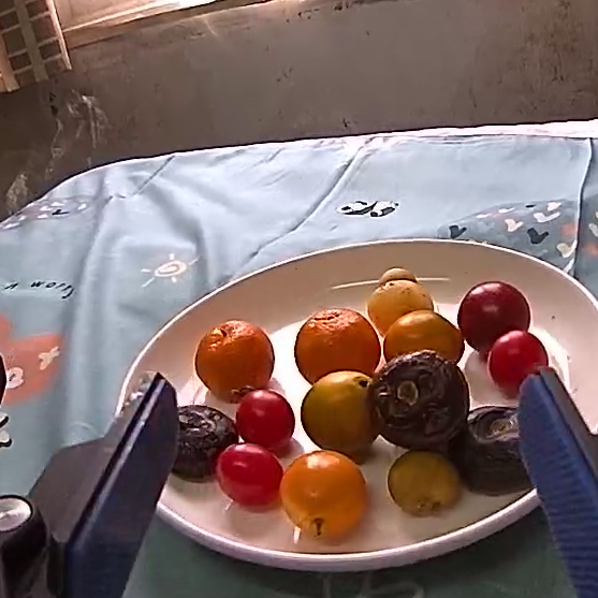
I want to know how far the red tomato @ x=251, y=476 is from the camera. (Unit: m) That's 0.27 m.
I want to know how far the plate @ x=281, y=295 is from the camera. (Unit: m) That's 0.42 m.
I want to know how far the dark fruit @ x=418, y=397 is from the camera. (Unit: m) That's 0.26 m.
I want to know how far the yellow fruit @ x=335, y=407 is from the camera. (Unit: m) That's 0.28 m.
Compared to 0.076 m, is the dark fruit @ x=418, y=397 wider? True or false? False
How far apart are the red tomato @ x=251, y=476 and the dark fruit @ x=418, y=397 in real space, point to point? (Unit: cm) Straight line: 8 cm.
